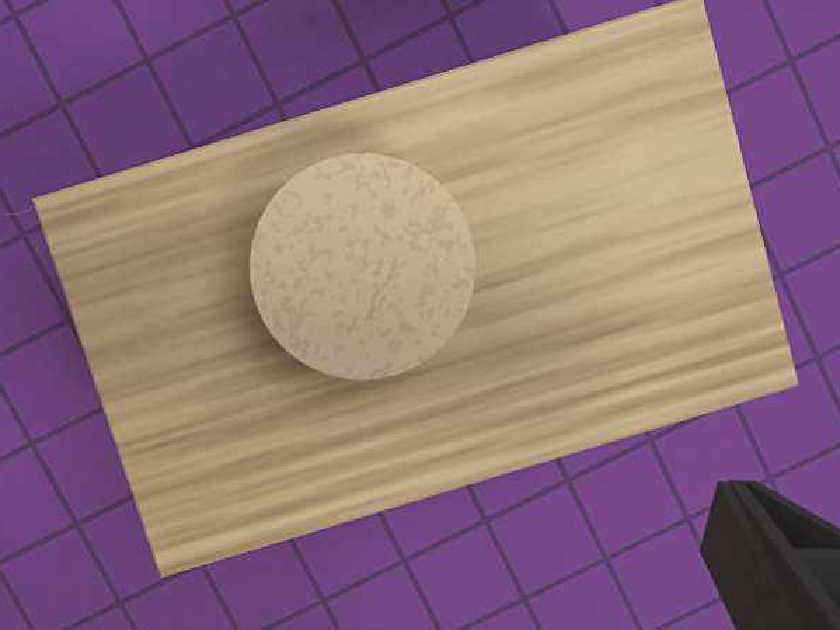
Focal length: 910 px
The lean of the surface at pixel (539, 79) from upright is 90 deg.
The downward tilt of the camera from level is 82 deg.
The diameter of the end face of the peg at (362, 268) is 0.033 metres.
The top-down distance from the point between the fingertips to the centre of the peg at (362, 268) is 0.031 metres.
